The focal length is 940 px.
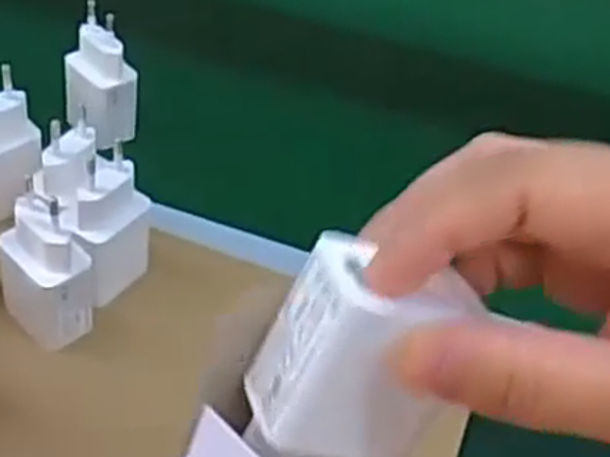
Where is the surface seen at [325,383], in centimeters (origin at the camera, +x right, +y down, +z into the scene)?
(0.4, 3.4, 21.0)

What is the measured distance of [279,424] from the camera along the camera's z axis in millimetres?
217

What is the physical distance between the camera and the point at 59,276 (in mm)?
387

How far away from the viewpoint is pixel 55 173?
41.5 cm

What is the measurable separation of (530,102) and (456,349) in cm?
55.8

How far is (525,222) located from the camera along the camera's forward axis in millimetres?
197

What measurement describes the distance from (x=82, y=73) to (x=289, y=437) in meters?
0.356

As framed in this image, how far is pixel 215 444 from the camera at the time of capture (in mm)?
224

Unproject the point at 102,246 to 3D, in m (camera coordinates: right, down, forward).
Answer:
(-0.091, 0.008, 0.413)

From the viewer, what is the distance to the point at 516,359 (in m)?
0.198

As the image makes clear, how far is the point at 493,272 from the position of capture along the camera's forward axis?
24.5 centimetres

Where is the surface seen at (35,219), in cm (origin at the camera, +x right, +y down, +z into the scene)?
(-11.2, -0.4, 38.0)

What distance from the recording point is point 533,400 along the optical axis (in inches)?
7.81

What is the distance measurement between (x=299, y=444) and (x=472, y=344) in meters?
0.047

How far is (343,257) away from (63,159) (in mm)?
235

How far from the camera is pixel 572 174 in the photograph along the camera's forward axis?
195mm

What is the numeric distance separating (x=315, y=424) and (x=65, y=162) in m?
0.237
